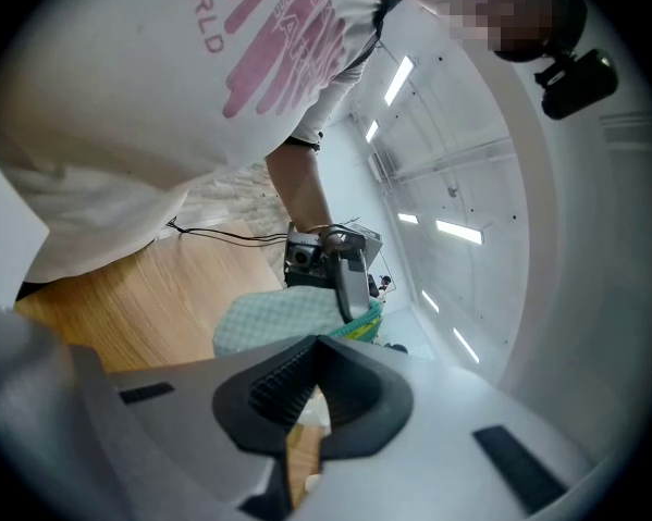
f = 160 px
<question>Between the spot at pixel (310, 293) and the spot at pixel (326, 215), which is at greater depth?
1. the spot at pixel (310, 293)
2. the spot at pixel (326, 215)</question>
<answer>2. the spot at pixel (326, 215)</answer>
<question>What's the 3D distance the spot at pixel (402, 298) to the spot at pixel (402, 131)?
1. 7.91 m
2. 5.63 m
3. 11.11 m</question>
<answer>2. 5.63 m</answer>
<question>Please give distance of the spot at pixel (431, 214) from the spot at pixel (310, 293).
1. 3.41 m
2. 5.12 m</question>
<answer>2. 5.12 m</answer>
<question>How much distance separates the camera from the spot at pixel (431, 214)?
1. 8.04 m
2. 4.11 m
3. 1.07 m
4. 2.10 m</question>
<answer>2. 4.11 m</answer>
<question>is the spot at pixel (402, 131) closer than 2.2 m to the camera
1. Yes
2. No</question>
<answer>2. No</answer>
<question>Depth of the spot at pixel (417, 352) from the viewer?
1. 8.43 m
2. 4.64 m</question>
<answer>2. 4.64 m</answer>
